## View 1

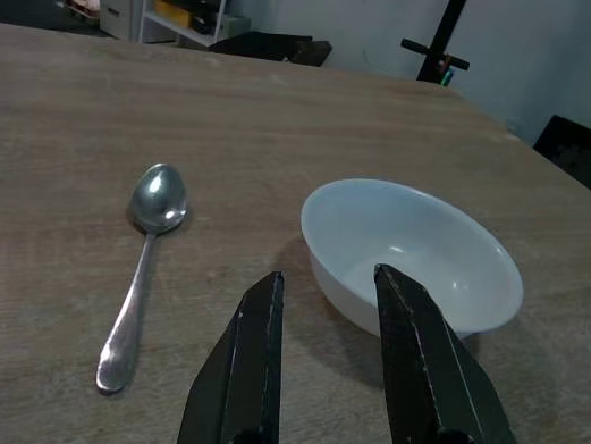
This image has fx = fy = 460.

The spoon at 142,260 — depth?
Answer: About 10.8 in
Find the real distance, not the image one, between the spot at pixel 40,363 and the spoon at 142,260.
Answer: About 3.2 in
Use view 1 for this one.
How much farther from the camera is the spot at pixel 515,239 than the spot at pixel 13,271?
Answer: About 7.0 in
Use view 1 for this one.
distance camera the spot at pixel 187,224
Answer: About 12.5 in
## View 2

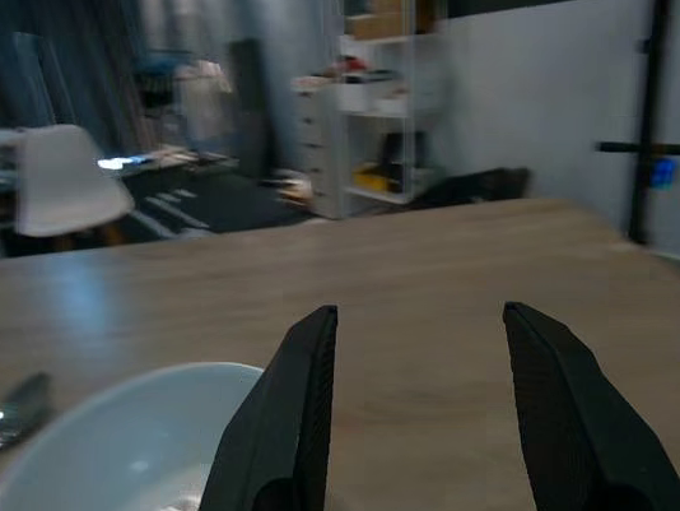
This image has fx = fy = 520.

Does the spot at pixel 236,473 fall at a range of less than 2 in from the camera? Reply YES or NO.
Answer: NO
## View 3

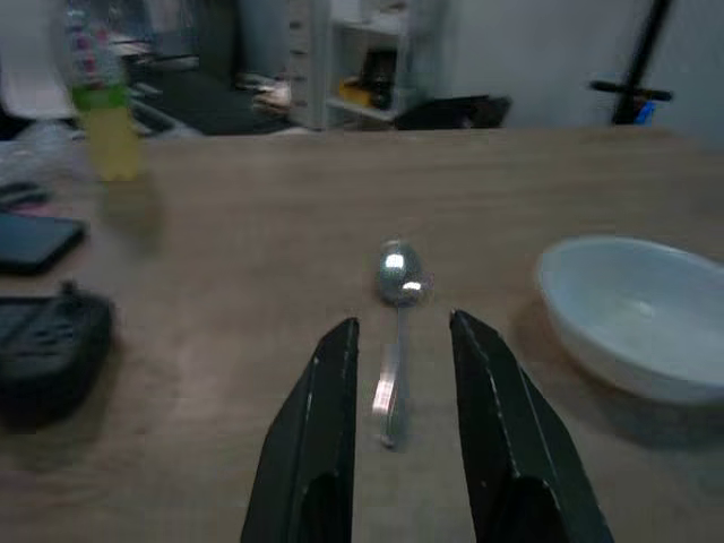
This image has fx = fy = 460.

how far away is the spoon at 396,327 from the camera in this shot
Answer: About 12.7 in
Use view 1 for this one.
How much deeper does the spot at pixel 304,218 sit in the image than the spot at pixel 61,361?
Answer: About 2.7 in
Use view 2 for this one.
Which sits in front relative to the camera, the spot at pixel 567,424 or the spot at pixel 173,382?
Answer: The spot at pixel 567,424
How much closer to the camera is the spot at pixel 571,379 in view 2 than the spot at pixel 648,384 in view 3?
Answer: 6.7 in
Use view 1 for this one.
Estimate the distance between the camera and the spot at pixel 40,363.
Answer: About 8.2 in
